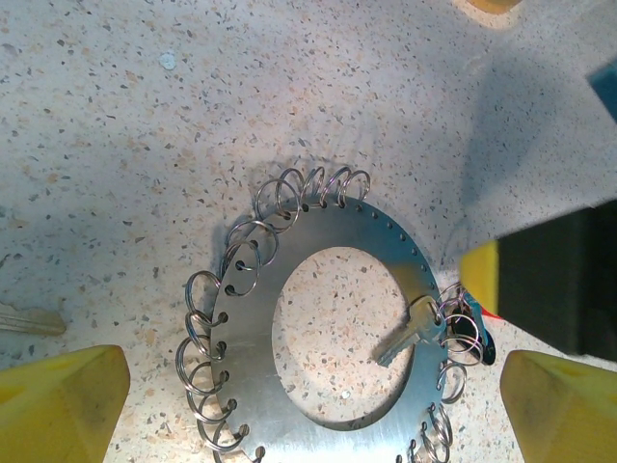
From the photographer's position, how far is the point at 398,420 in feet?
0.617

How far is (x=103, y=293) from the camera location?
0.448ft

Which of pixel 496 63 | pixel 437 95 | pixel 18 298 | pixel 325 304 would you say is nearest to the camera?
pixel 18 298

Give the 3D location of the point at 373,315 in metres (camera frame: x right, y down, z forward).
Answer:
(0.034, 0.045, 0.197)

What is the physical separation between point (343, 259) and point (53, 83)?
0.477 feet

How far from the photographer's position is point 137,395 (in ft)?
0.444

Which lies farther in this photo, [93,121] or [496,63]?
[496,63]

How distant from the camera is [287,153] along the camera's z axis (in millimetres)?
190

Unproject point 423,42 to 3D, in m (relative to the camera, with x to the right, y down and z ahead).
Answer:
(0.083, -0.135, 0.268)

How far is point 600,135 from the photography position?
39.9cm

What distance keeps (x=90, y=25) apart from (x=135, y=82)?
0.028 meters

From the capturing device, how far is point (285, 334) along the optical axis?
170mm

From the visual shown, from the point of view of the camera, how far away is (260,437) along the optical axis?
152 mm

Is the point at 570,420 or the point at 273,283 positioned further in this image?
the point at 273,283

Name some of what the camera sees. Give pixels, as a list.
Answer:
- keyring (249, 357)

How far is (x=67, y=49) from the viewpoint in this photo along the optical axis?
5.76 inches

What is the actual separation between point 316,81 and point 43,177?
141 millimetres

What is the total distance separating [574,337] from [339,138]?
14.2 cm
